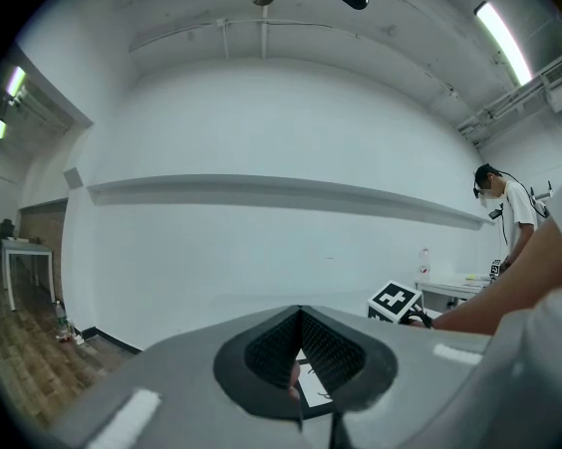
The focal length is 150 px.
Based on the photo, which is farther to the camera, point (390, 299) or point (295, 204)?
point (295, 204)

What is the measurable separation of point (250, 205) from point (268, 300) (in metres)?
0.602

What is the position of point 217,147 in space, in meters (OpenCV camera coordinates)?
(-0.412, -0.492, 0.889)

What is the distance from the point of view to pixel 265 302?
756 millimetres

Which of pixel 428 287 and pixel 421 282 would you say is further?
pixel 421 282

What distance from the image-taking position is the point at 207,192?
3.284ft

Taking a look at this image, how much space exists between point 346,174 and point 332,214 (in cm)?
28.8

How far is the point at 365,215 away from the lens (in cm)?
101.8

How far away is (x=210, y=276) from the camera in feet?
2.983

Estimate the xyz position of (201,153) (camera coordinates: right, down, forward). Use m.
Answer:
(-0.513, -0.453, 0.877)

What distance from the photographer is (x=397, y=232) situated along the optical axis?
1009mm

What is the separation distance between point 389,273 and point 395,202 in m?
0.588

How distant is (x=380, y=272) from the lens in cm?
95.8

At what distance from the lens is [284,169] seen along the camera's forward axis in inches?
34.70

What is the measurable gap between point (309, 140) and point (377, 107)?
3.049ft

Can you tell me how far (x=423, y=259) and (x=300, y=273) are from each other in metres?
1.119

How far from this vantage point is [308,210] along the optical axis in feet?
3.310

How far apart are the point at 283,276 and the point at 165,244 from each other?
0.844m

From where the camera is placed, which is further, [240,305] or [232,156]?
[232,156]

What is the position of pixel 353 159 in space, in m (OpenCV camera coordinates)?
(0.490, -0.455, 0.924)

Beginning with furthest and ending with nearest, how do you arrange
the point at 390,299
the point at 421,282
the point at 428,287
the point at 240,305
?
the point at 421,282 > the point at 428,287 > the point at 240,305 > the point at 390,299

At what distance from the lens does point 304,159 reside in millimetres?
900

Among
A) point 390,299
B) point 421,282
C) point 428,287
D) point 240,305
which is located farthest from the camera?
point 421,282
